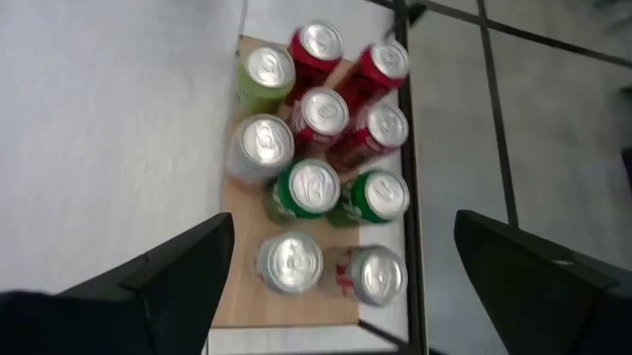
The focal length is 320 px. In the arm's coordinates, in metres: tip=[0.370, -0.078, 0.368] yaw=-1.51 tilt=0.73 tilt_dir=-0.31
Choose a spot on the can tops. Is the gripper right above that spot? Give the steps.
Can tops: at (316, 187)
Going straight down, the gripper lands at: (244, 266)
Gap right in the picture ~ 0.057 m
Gap up in the picture ~ 0.078 m
Picture right, in the arm's axes = (cos(yaw), sin(yaw)) = (cos(-1.51), sin(-1.51)) = (0.061, -0.998)
Picture up, in the arm's axes = (-sin(yaw), cos(yaw)) = (0.998, 0.061)
Move = gap right * picture right + gap up * picture up = 0.057 * (0.061, -0.998) + 0.078 * (0.998, 0.061) = (0.081, -0.052) m
Goal = tip + move = (0.370, -0.078) + (0.081, -0.052) = (0.451, -0.130) m
Length of the move = sqrt(0.081**2 + (-0.052)**2) = 0.096 m
Lined up (within 0.02 m)? 0.096 >= 0.02, so no
